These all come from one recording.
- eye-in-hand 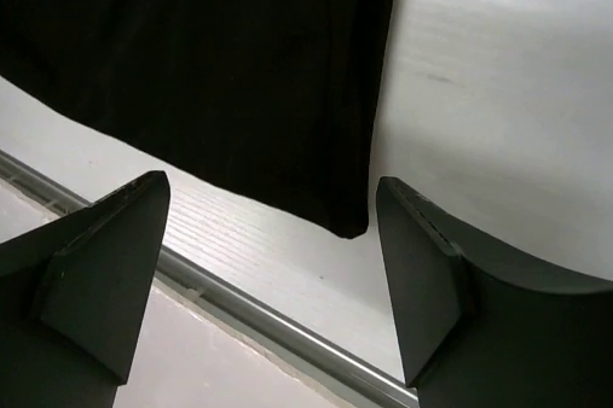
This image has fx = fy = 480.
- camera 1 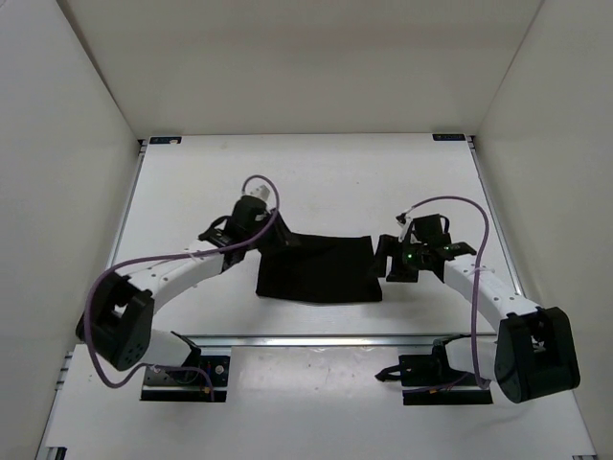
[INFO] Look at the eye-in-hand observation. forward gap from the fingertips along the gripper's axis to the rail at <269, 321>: 0.3 inches
